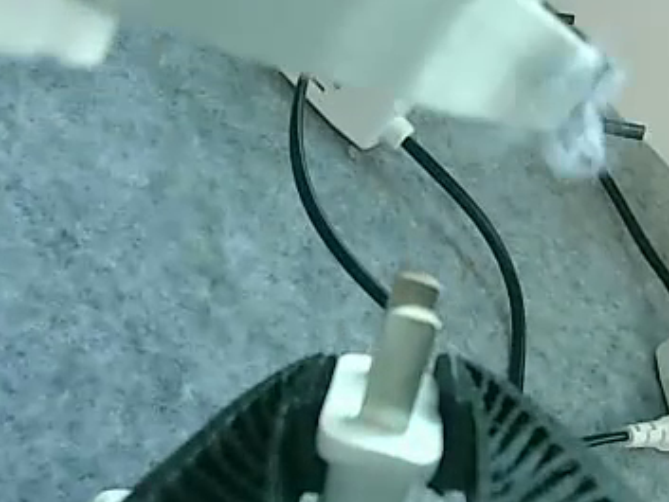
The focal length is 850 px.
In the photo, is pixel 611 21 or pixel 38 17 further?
pixel 611 21

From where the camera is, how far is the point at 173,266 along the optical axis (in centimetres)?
24.9

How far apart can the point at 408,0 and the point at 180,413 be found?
0.572 feet

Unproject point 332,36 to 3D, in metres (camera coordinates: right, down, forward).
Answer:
(0.000, -0.018, 0.071)

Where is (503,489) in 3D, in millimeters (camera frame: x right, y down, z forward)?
(19, 27, 95)

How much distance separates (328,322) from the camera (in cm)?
26.5

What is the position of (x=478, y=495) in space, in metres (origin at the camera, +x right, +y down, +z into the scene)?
(0.016, 0.027, 0.096)

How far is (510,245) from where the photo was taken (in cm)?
32.7

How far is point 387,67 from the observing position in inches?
2.94

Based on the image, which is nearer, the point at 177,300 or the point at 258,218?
the point at 177,300

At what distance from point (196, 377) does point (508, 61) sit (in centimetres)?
17.0

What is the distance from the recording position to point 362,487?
11.2 cm

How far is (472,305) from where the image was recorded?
0.300 metres

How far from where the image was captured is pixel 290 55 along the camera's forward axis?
2.81 inches

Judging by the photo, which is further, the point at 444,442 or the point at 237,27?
the point at 444,442

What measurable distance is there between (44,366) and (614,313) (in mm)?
218

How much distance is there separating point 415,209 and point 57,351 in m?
0.136

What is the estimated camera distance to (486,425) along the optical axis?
0.106m

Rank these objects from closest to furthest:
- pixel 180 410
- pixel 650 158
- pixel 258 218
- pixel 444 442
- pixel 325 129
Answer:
1. pixel 444 442
2. pixel 180 410
3. pixel 258 218
4. pixel 325 129
5. pixel 650 158

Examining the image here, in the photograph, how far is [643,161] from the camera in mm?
409

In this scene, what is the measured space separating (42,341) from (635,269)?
24.6 centimetres

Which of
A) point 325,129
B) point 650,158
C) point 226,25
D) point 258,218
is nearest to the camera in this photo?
point 226,25

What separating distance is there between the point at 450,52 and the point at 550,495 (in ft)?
0.163
